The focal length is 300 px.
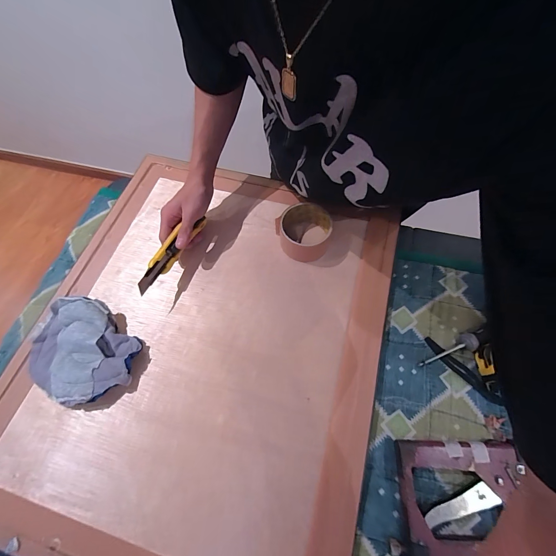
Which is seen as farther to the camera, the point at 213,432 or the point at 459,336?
the point at 459,336

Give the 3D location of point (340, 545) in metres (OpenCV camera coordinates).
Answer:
(0.069, 0.295, 0.325)

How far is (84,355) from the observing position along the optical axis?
42.0 cm

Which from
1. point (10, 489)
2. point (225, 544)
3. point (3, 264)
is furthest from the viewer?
point (3, 264)

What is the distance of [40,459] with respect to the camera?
1.234 ft

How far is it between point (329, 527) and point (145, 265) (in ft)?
1.460

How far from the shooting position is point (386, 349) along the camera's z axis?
0.430m

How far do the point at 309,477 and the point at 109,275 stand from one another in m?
0.421

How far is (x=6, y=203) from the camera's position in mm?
1592

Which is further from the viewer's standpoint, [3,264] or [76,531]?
[3,264]

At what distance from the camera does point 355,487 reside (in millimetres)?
348

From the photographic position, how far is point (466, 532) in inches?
13.23

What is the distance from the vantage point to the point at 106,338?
1.361 ft

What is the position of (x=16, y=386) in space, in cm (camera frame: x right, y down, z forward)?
(-36.5, 15.2, 41.5)

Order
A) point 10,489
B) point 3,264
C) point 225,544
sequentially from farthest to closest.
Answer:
point 3,264 > point 10,489 > point 225,544

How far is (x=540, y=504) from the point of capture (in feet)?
0.522

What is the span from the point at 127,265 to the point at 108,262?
0.035 metres

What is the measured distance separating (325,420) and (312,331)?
0.397 feet

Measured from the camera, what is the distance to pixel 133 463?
1.206 feet

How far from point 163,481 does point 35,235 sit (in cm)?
165.6

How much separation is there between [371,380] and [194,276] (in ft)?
1.020

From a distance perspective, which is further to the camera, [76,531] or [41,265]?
[41,265]

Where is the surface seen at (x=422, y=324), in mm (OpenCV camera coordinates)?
(220, 70, 447)
